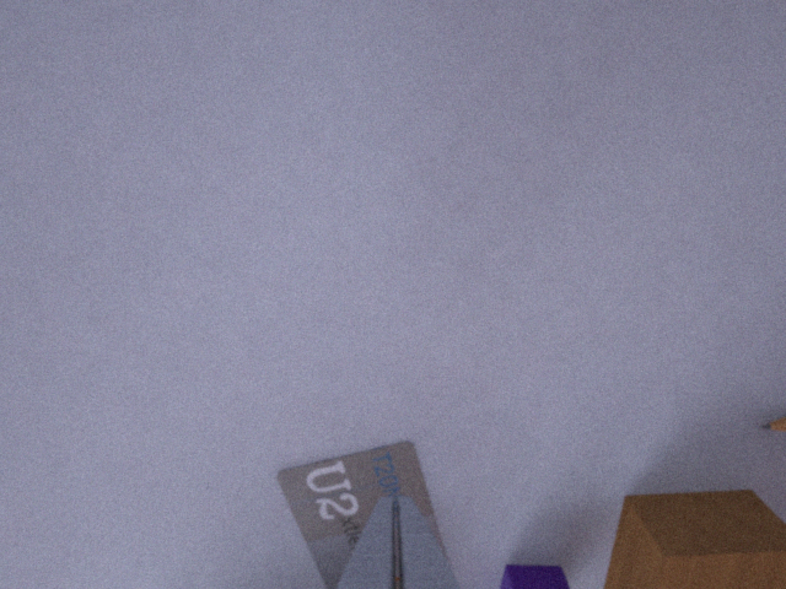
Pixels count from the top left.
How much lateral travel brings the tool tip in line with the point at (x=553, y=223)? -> 2.0 inches to the right
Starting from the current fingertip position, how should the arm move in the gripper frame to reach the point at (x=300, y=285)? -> 1.2 inches to the left, 2.3 inches up, 1.3 inches forward
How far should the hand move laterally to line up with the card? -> 0.7 inches to the left
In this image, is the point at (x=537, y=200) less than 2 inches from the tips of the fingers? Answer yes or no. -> No
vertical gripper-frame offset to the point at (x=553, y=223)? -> 3.1 inches up
